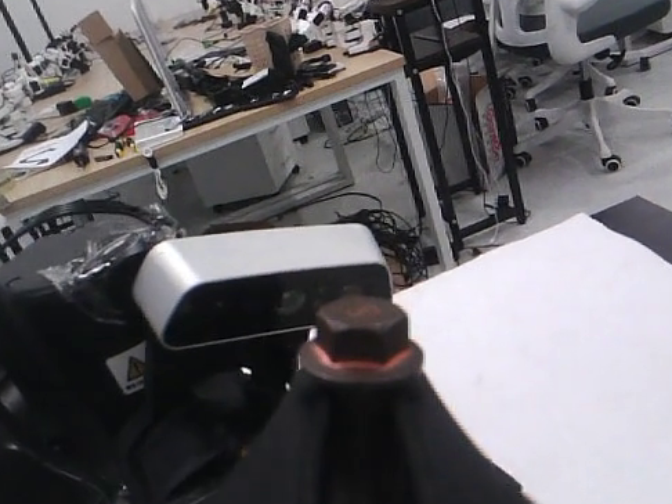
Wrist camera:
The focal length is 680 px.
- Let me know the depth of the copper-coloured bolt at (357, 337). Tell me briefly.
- The copper-coloured bolt at (357, 337) appears at a camera distance of 10 cm.
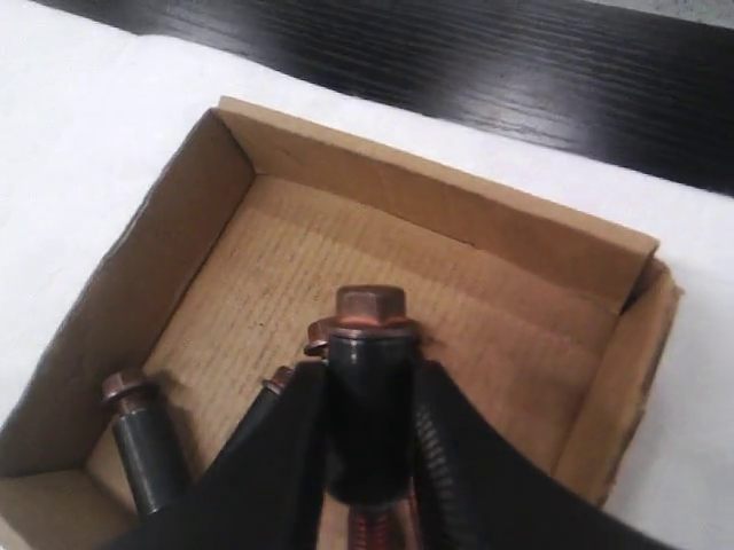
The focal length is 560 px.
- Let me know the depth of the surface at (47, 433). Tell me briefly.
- The surface at (47, 433) appears at a camera distance of 20 cm.
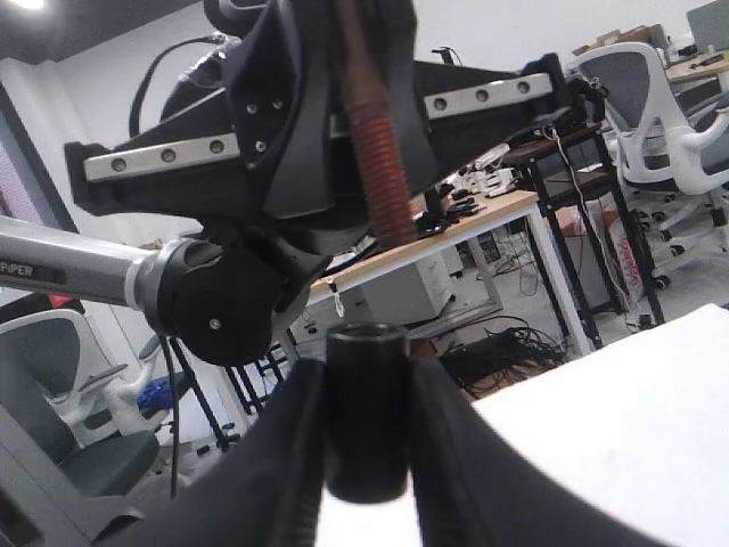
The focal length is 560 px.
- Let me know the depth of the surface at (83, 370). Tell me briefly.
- The surface at (83, 370) appears at a camera distance of 213 cm.
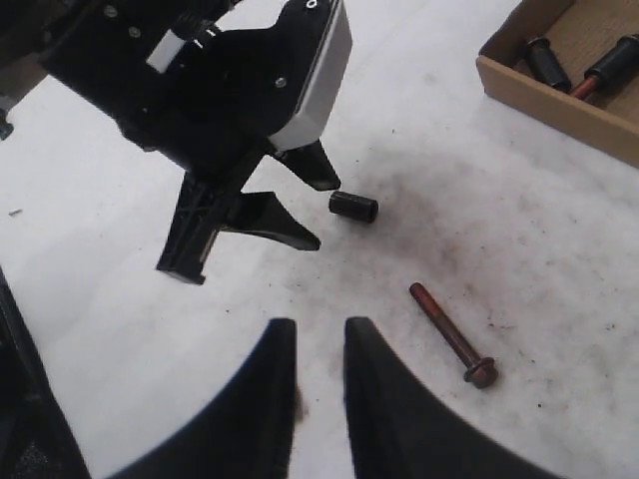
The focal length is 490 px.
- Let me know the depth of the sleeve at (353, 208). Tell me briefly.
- The sleeve at (353, 208) appears at a camera distance of 36 cm.
